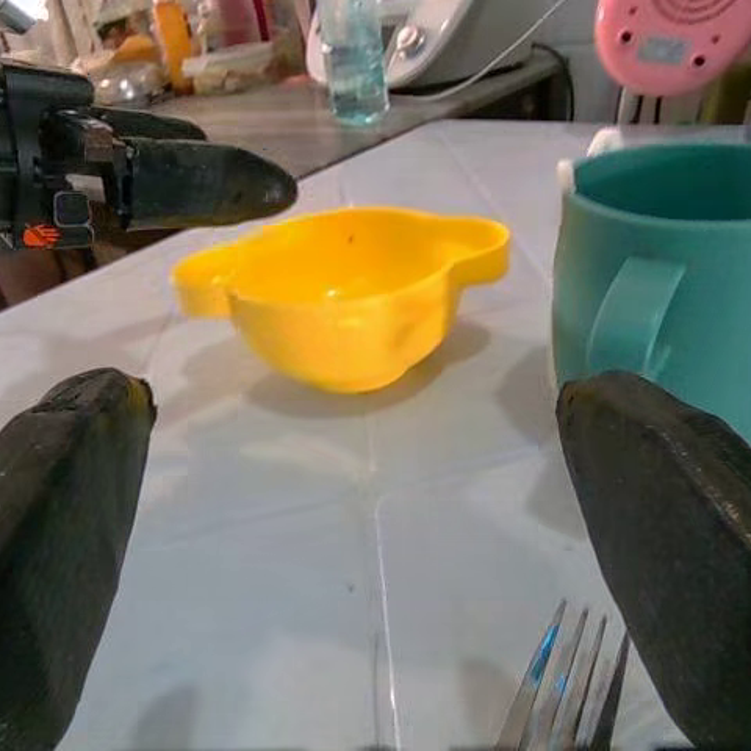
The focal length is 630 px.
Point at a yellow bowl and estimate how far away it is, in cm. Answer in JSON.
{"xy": [326, 324], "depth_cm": 23.7}
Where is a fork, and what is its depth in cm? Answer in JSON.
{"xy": [559, 726], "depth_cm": 15.3}
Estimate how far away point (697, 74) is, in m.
0.515
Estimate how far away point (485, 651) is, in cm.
17.2
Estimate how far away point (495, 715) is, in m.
0.157
